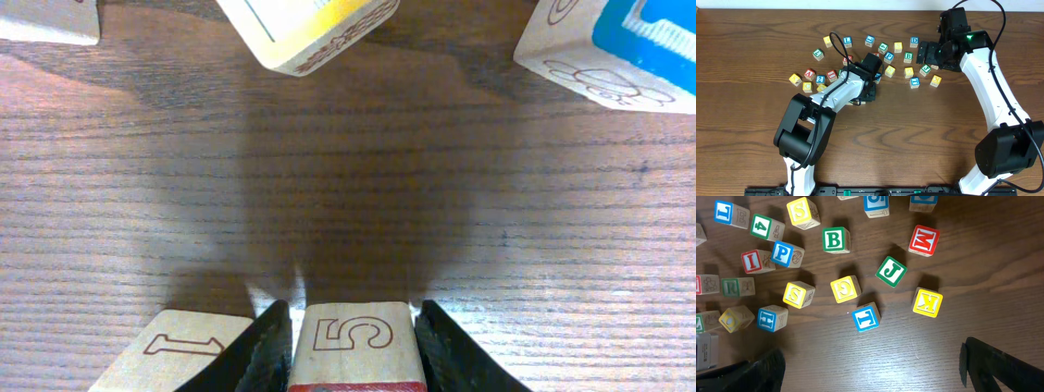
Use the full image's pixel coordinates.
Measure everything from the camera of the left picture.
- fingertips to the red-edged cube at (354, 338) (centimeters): 1.5
